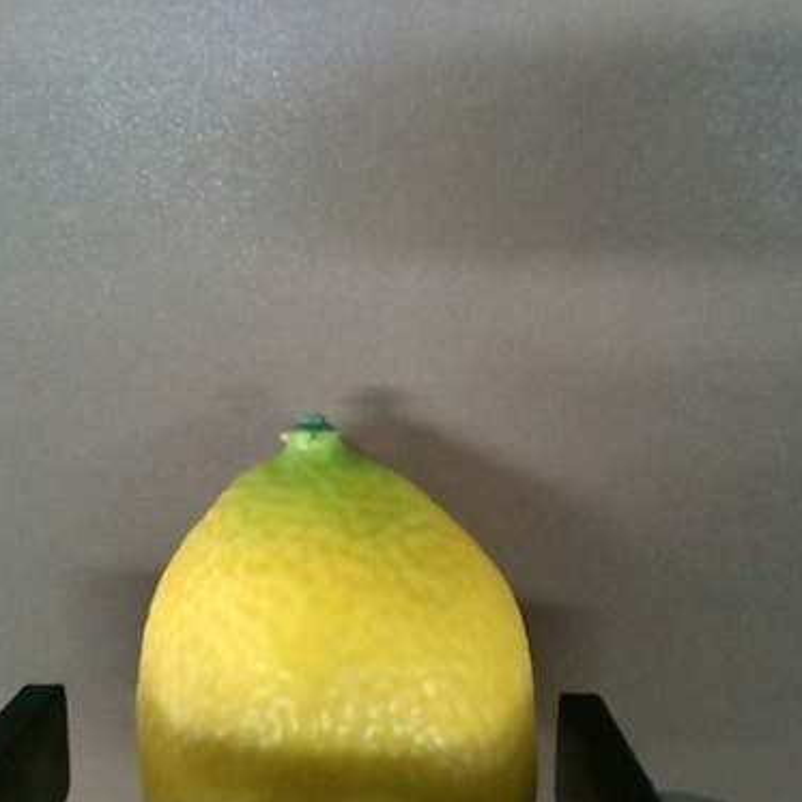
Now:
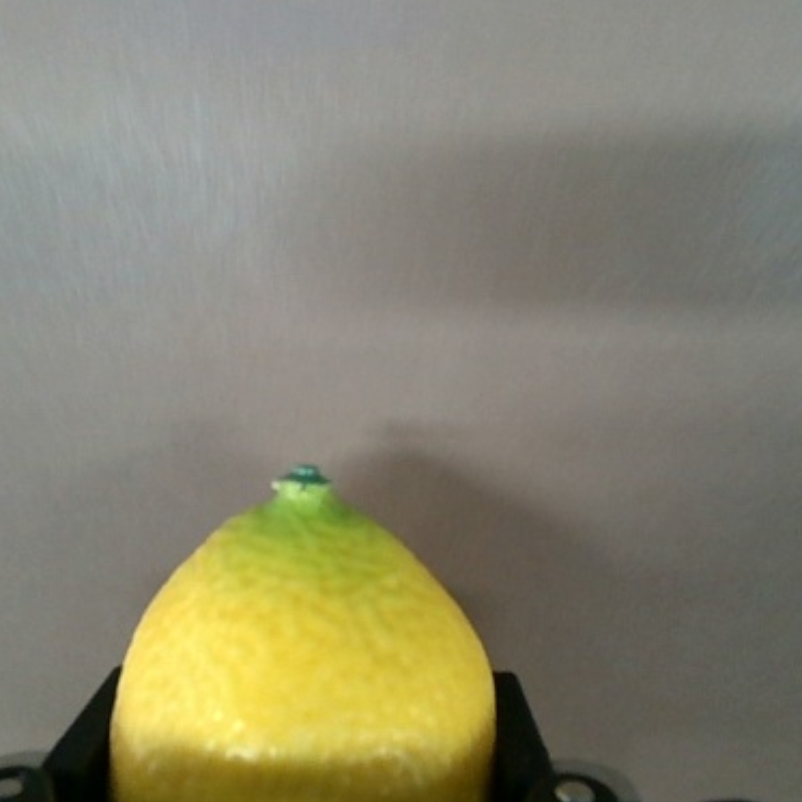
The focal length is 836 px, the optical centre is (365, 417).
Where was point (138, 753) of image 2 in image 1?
moved
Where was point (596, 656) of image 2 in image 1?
[670, 539]
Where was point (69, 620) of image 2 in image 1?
[53, 499]
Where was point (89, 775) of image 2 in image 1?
on the gripper
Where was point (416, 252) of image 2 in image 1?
[464, 32]
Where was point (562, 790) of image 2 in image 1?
on the gripper
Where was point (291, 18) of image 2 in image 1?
out of view
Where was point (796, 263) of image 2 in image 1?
out of view
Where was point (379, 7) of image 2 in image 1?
out of view
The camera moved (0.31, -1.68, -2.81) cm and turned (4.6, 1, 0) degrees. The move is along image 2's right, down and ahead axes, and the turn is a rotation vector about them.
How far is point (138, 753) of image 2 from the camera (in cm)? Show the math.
Match in image 1: it moved, so can't triangulate
Depth by eye ≈ 11.3 cm
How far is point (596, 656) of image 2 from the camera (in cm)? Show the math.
Match in image 1: (670, 539)
Lens distortion: small
Corrected for the turn = (670, 539) rotated by (-4.6, -1, 0) degrees = (658, 608)
Shift in x = 658 - 596 = 62 px
Pixels from centre = 658 - 365 = 293 px
Depth = (focal length · move right - pixels from centre · move ahead) / shift = (836 · 0.31 - 293 · (-2.81)) / 62 = (259.16 - (-823.33)) / 62 = 1082.49 / 62 = 17.5 cm
